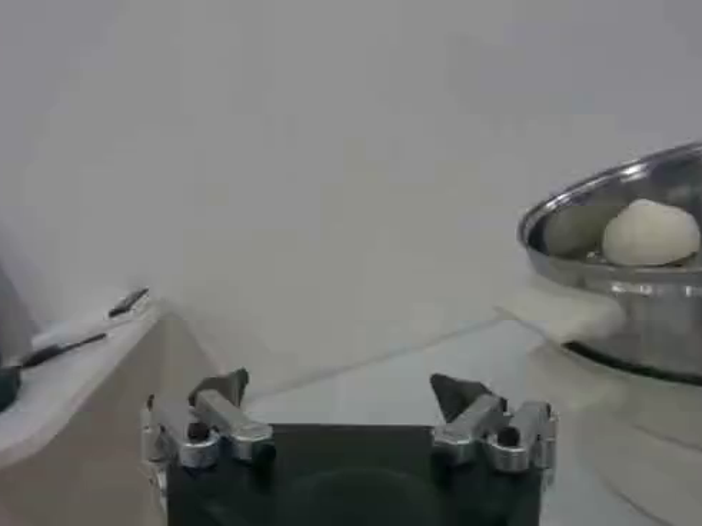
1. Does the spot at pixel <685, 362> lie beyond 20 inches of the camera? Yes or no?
No.
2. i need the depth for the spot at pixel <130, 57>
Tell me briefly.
From the viewpoint of this photo, the spot at pixel <130, 57> is 25.6 inches away.
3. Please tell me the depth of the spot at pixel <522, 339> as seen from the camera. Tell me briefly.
The distance from the camera to the spot at pixel <522, 339> is 26.3 inches.
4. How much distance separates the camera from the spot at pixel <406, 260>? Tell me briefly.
The distance from the camera to the spot at pixel <406, 260> is 28.3 inches.
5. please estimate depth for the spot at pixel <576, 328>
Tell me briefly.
In camera coordinates, the spot at pixel <576, 328> has a depth of 11.7 inches.
